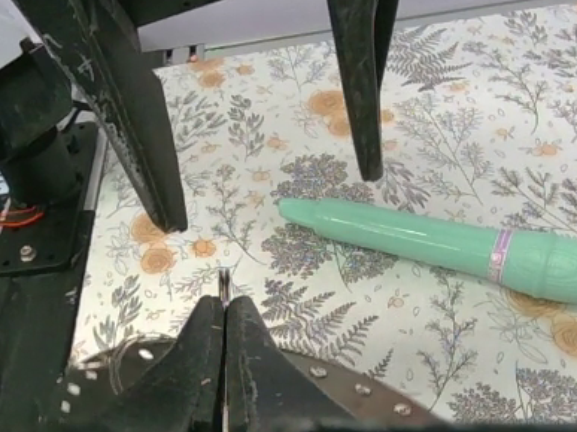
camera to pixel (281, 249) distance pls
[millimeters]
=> The depth is 517 millimeters.
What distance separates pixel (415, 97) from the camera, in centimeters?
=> Depth: 63.9 centimeters.
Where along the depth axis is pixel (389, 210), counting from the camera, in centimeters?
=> Roughly 49.2 centimeters.
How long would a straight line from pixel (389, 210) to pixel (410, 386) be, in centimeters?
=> Around 13.4 centimeters.
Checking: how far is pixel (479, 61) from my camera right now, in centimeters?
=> 67.0 centimeters from the camera.
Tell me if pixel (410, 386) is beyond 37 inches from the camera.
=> No
